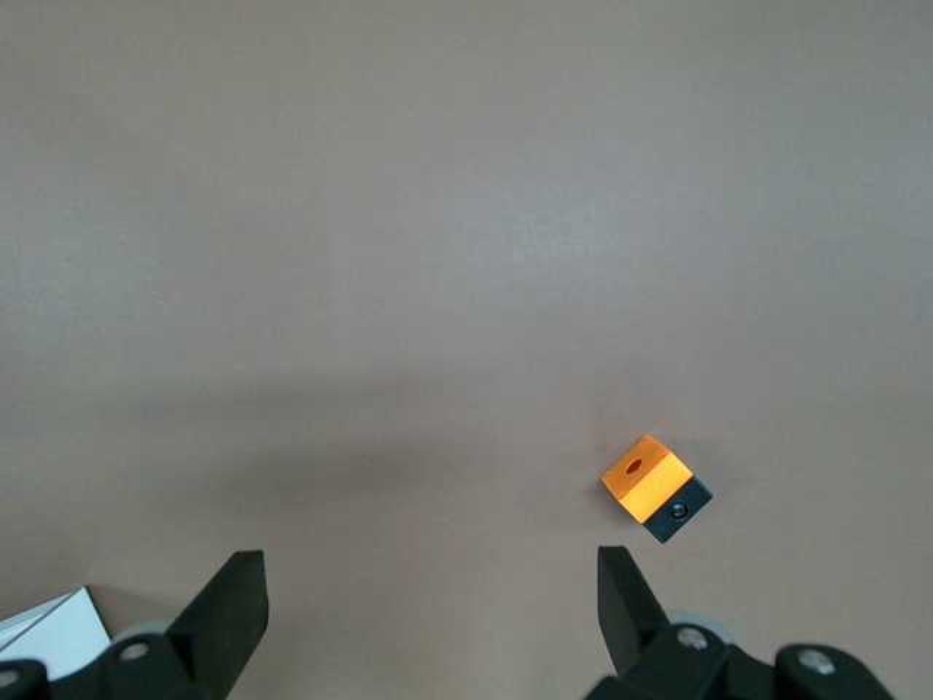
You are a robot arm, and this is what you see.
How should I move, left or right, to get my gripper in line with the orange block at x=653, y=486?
Confirmed: right.

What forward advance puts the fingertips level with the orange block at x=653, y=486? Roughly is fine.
About 15 in, forward only.

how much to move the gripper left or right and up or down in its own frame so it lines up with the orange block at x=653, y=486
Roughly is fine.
Shift 8 in to the right and 5 in down.

